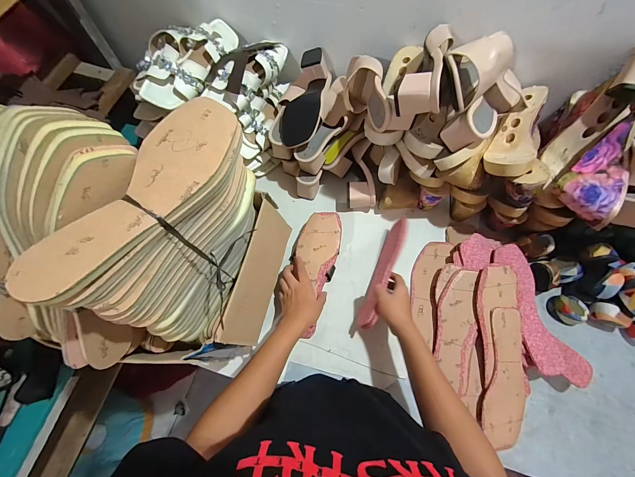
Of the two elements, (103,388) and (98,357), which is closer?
(98,357)

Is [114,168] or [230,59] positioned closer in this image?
[114,168]

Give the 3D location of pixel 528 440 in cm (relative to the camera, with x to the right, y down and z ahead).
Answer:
(37.4, 35.9, 48.4)

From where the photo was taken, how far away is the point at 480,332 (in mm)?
505

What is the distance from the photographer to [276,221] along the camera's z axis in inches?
19.08

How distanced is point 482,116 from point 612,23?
0.233 metres

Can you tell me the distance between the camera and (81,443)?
91.5 cm

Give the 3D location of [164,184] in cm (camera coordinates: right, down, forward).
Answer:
(-14.2, -5.0, 25.4)

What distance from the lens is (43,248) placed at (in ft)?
0.680

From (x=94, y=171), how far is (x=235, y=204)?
145 mm

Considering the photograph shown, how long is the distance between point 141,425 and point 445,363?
1.218 metres

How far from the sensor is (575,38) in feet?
1.508

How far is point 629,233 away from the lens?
543 mm

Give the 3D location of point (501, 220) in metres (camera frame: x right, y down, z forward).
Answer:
(0.389, -0.039, 0.577)

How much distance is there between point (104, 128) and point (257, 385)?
35.3cm

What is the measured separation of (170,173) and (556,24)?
639mm

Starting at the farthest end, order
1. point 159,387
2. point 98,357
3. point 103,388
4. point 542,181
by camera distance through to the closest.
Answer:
point 159,387 > point 103,388 > point 542,181 > point 98,357

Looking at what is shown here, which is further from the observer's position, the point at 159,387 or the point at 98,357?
the point at 159,387

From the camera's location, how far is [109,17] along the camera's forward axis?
67.7 centimetres

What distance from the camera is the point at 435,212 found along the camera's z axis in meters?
0.679

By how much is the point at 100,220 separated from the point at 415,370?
1.420 feet

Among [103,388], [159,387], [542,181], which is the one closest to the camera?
[542,181]

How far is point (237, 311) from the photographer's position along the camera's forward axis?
0.413m
